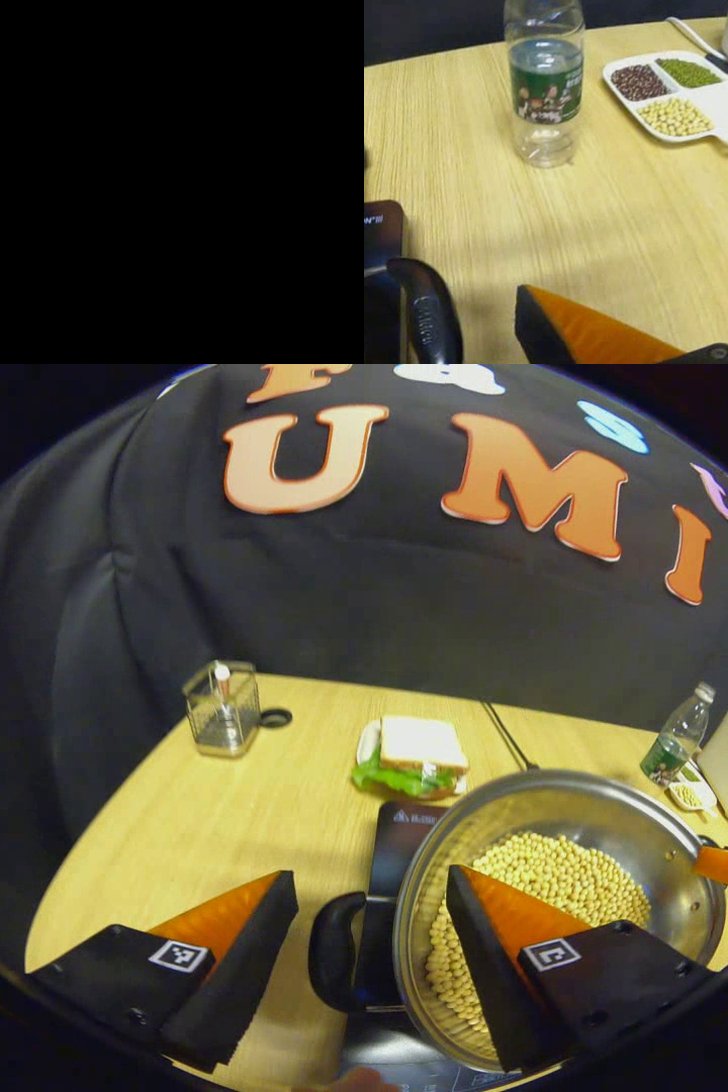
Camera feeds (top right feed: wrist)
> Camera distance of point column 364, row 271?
20.0 cm
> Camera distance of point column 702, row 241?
28.1 cm
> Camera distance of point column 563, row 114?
28.9 cm
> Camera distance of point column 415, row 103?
39.4 cm
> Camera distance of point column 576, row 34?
24.4 cm
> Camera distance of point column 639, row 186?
32.1 cm
